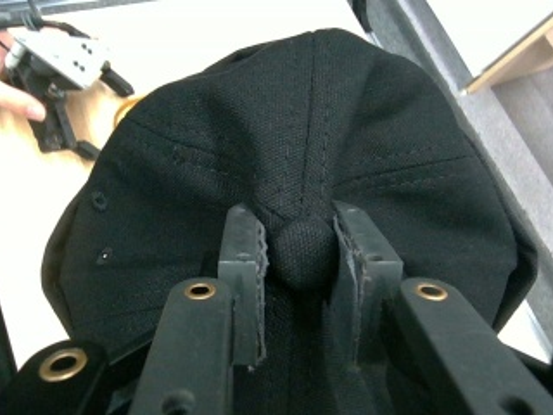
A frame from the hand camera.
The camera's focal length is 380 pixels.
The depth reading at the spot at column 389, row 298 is 7.7 cm.
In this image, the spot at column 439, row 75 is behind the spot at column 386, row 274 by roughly 143.2 cm.
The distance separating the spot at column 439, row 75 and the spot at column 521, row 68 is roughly 31.4 cm.
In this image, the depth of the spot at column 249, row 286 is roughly 7.7 cm.
